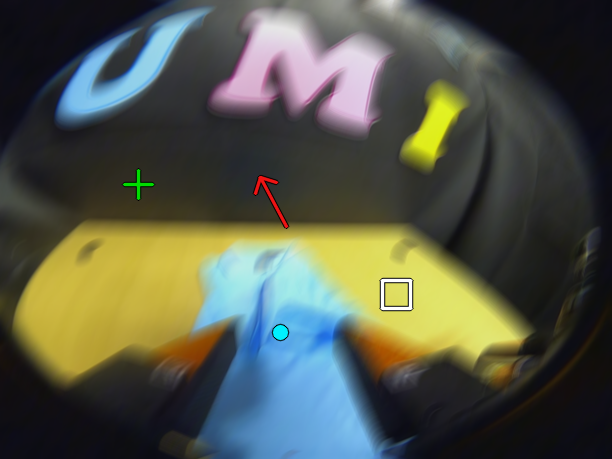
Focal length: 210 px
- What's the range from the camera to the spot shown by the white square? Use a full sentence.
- The scene depth at the spot shown by the white square is 0.348 meters.
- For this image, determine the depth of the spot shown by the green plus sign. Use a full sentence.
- The camera is separated from the spot shown by the green plus sign by 0.326 meters.
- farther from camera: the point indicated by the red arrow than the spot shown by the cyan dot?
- Yes
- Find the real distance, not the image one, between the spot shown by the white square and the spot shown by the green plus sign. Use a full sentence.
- In the real scene, the spot shown by the white square and the spot shown by the green plus sign are separated by 0.590 meters, point to point.
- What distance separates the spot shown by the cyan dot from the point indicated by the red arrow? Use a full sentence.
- A string stretched from the spot shown by the cyan dot to the point indicated by the red arrow would measure 0.331 meters.
